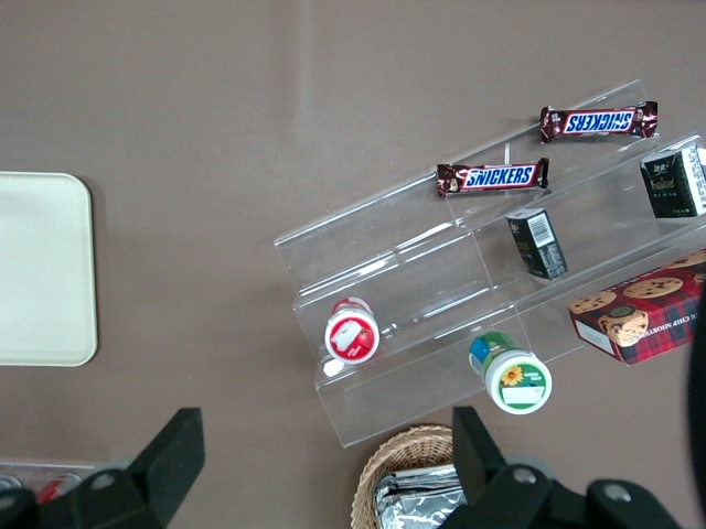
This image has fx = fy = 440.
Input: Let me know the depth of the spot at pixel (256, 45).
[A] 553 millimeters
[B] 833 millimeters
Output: A
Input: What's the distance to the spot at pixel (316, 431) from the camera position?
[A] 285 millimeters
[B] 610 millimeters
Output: B
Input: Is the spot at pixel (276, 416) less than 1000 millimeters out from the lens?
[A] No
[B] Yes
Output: B
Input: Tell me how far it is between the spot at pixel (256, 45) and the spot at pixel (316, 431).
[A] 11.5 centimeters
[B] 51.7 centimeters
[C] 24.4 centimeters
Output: B
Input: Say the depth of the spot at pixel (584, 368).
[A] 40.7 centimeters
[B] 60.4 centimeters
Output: B
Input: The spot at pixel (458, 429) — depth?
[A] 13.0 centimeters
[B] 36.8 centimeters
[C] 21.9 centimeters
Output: A
